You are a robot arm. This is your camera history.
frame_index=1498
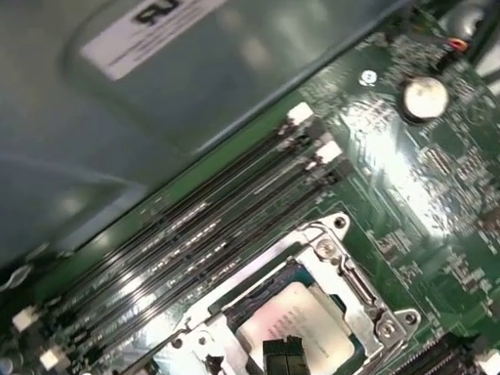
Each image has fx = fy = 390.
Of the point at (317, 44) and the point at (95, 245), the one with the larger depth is the point at (95, 245).
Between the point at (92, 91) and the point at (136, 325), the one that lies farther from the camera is the point at (136, 325).
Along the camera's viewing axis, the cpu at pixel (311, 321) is 16.9 centimetres out.
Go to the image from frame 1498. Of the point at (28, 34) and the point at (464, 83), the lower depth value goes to the point at (28, 34).
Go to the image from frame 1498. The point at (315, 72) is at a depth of 18.4 centimetres.
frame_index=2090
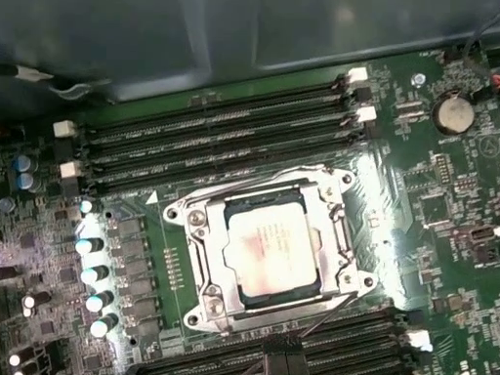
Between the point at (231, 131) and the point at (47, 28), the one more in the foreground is the point at (47, 28).
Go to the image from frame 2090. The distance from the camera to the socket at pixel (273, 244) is 19.5 centimetres.
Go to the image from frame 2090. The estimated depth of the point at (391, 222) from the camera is 20.7 centimetres.
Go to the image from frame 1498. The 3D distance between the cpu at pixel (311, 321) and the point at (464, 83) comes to 13.3 centimetres.
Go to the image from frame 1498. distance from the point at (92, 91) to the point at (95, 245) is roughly 11.8 centimetres
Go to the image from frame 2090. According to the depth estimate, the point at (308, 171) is 20.5 centimetres from the camera.
